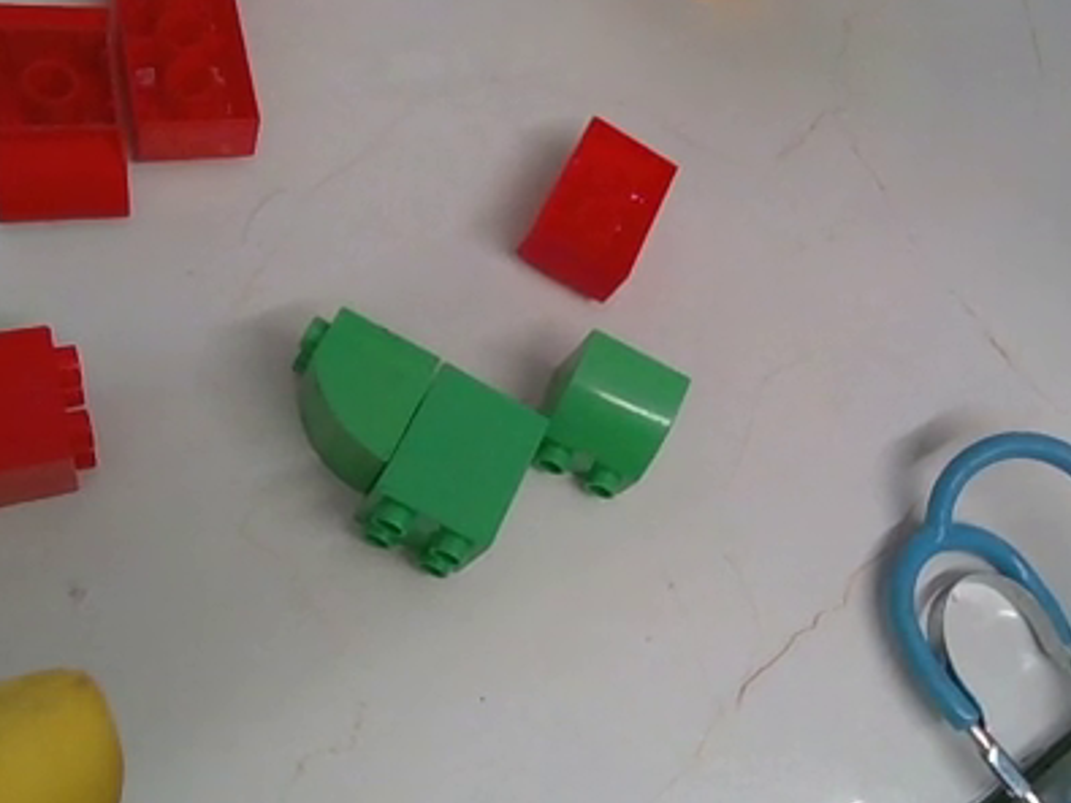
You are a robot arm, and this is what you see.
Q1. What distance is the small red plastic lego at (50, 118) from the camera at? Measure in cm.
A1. 26.7cm

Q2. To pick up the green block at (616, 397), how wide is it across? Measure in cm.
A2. 3.4cm

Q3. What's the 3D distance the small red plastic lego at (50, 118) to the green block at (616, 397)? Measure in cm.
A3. 16.2cm

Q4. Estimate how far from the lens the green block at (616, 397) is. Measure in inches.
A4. 11.5in

